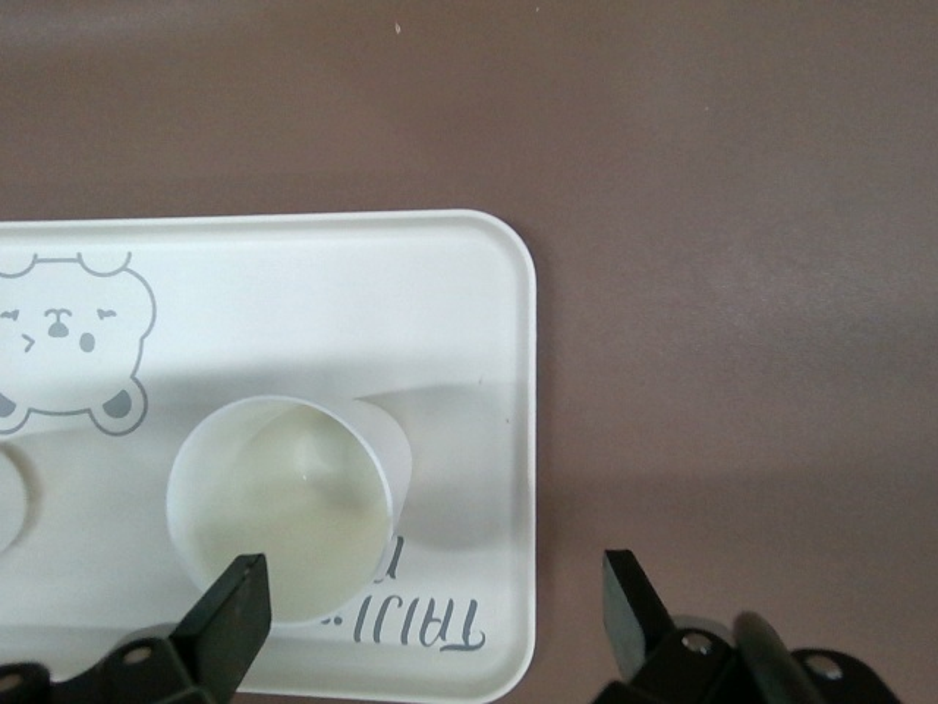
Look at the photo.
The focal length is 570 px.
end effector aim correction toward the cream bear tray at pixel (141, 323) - left by 15.1 cm; up by 6.1 cm
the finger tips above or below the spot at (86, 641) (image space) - above
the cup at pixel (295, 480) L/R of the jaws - left
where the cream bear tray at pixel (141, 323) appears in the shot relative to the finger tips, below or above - above
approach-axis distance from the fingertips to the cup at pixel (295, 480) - 10.3 cm
